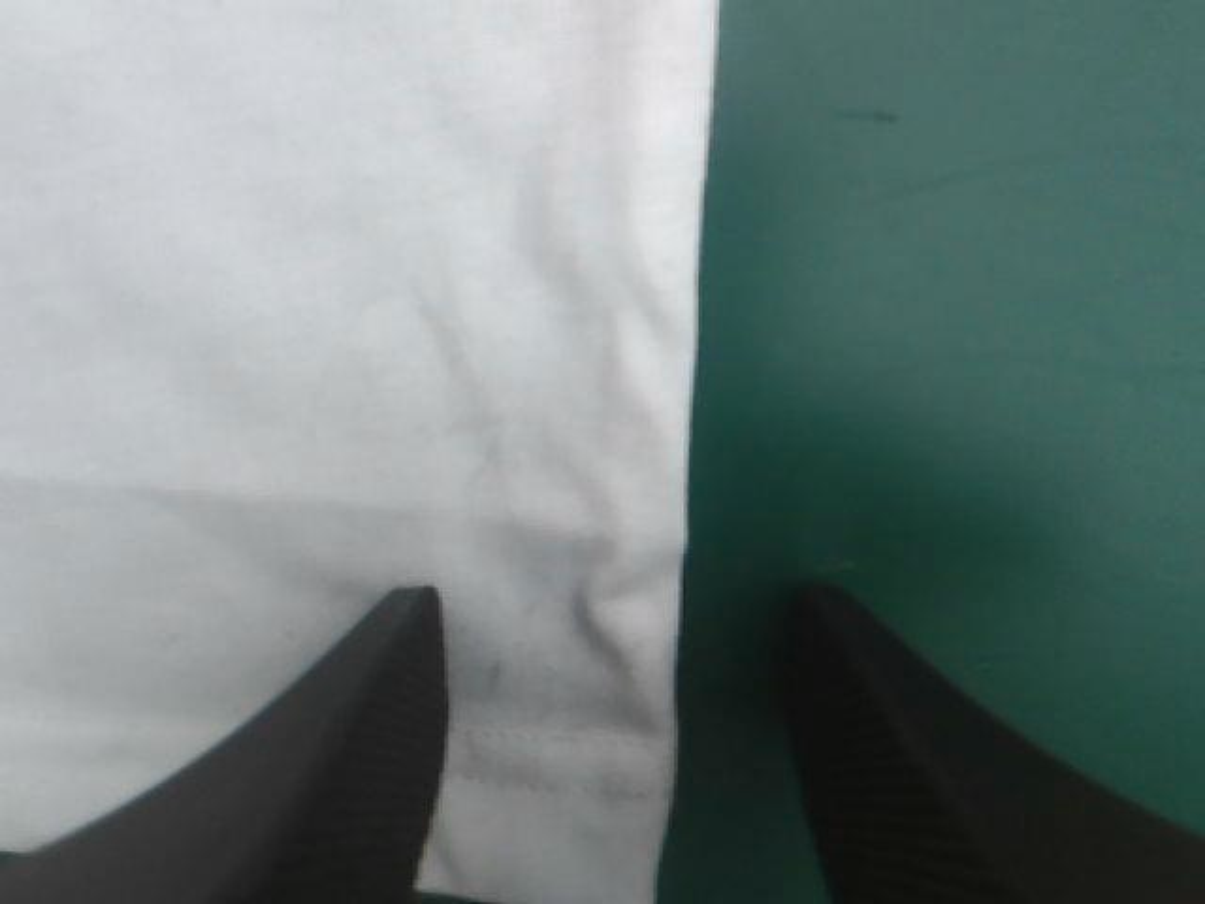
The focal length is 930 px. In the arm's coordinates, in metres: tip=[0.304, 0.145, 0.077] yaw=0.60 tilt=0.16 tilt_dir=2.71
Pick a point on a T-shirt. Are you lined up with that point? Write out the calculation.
T-shirt: at (285, 283)
Going straight down, the gripper lands at: (610, 652)
Gap right in the image ≈ -0.040 m
Gap up in the image ≈ 0.048 m
Image right, in the arm's axes = (cos(yaw), sin(yaw)) = (cos(0.60), sin(0.60)) = (0.825, 0.565)
Image up, in the arm's axes = (-sin(yaw), cos(yaw)) = (-0.565, 0.825)
Move = gap right × image right + gap up × image up = -0.040 × (0.825, 0.565) + 0.048 × (-0.565, 0.825) = (-0.060, 0.017) m
Target = tip + move = (0.304, 0.145) + (-0.060, 0.017) = (0.244, 0.162) m
Length of the move = √((-0.060)² + 0.017²) = 0.062 m
Lined up (within 0.02 m)? 0.062 ≥ 0.02, so no
